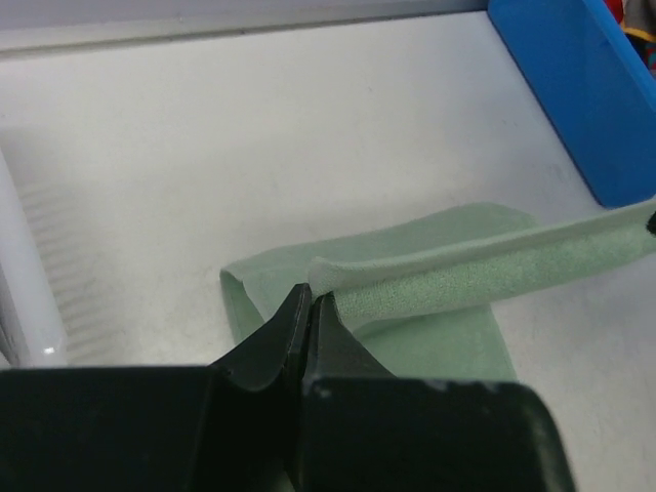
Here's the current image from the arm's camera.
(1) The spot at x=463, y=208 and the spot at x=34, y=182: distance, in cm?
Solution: 40.8 cm
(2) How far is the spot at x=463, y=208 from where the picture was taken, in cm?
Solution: 44.2 cm
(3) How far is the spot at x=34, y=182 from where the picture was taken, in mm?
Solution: 327 mm
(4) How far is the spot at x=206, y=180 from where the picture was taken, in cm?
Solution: 36.9 cm
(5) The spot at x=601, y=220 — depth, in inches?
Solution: 9.3 in
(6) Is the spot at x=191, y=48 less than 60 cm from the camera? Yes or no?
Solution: yes
